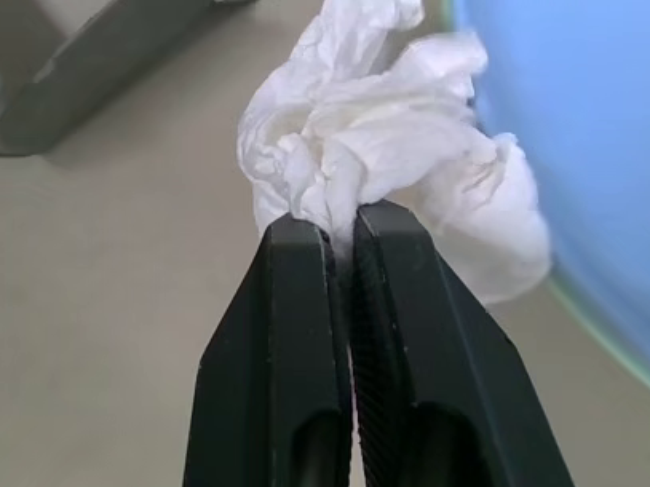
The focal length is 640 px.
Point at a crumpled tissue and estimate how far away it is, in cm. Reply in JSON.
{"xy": [395, 150], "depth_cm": 9.7}
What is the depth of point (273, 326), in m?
0.066
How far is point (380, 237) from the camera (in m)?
0.077
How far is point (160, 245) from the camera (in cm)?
14.2
